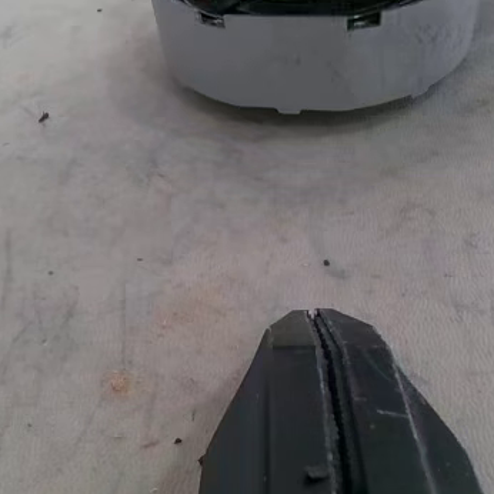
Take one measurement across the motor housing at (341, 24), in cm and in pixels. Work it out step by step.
Physical span ≈ 7.7 cm
Edges: (156, 24), (476, 24)
Apparent span = 476 − 156 = 320 px
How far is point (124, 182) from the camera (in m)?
0.125
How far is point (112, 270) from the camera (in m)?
0.109
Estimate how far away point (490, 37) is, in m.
0.157
